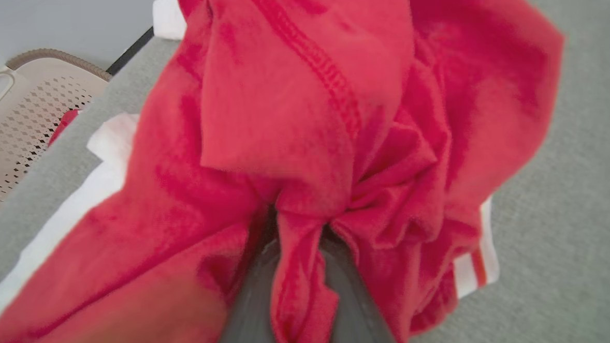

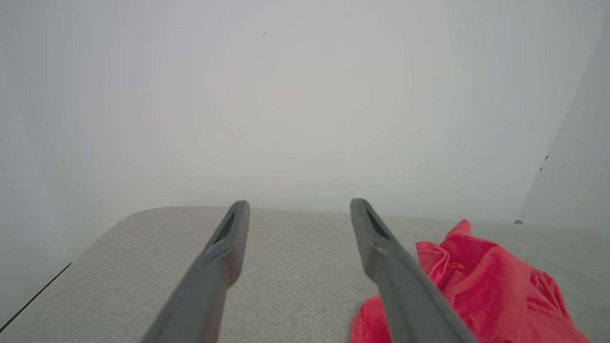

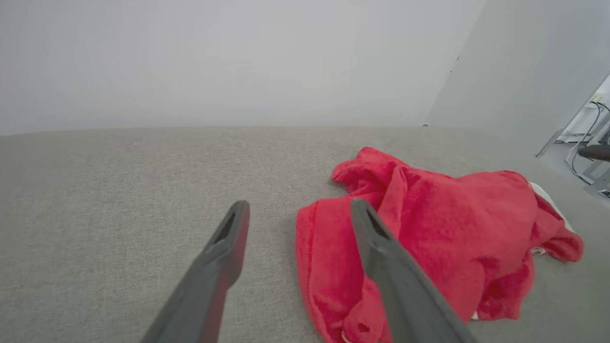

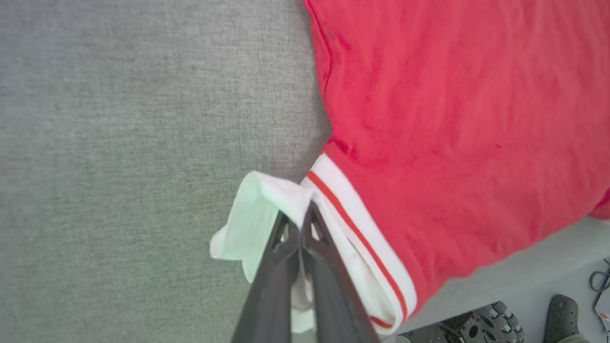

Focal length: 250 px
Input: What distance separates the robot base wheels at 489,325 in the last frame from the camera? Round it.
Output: Looks like 48 centimeters.
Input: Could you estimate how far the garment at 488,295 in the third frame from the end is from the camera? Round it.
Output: 23 centimeters or so.
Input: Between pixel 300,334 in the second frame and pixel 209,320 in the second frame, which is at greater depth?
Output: That's pixel 300,334 in the second frame.
